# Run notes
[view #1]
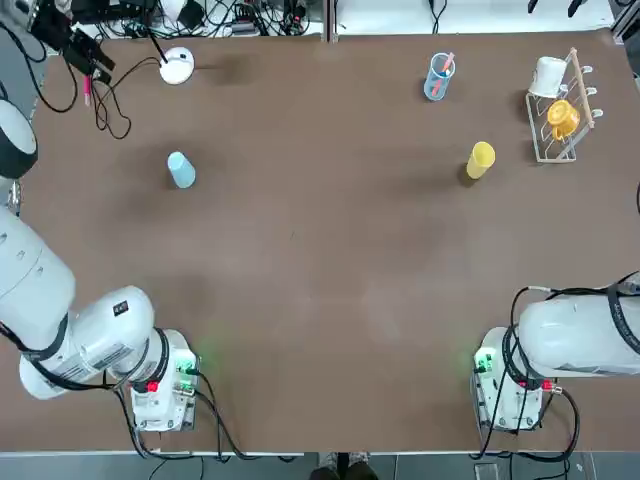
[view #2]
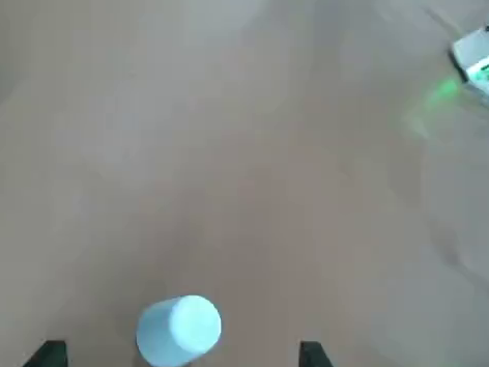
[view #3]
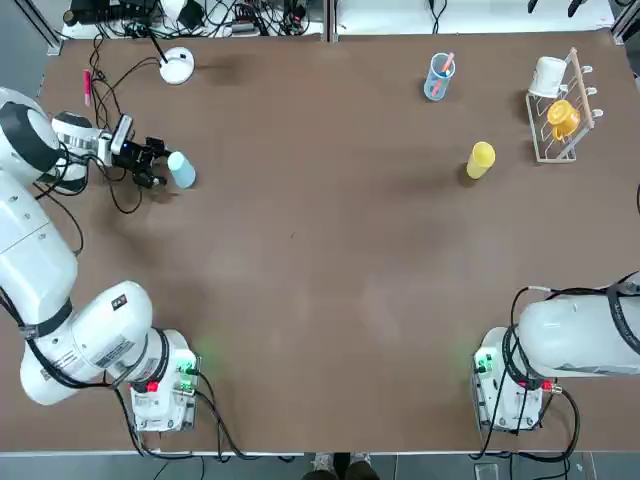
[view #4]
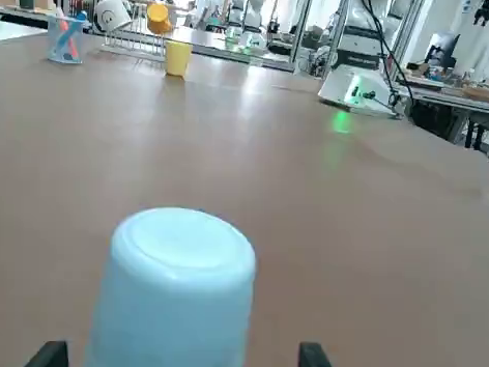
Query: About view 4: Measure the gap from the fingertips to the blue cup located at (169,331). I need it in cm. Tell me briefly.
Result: Around 2.0 cm, I'd say.
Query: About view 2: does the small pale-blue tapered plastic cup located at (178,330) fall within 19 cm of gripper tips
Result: No.
